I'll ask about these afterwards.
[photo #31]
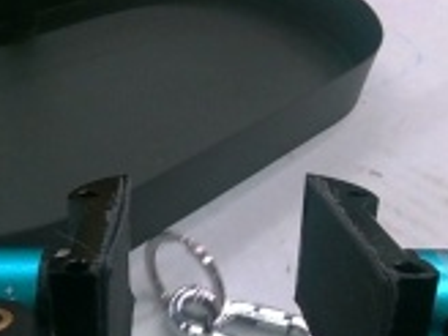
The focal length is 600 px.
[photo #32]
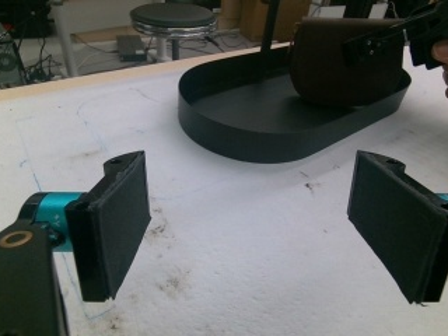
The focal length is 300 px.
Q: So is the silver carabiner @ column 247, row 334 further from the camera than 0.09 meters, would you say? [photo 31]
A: Yes
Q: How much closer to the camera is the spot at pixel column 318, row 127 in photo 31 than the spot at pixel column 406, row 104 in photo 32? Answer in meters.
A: 0.100 meters
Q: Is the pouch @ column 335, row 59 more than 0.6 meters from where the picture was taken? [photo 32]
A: No
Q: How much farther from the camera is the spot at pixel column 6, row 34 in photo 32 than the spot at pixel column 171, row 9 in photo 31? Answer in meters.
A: 0.930 meters
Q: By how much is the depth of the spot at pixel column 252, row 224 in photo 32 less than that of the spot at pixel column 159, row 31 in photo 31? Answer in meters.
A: 0.122 meters
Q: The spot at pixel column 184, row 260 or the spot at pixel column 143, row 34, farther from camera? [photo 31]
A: The spot at pixel column 143, row 34
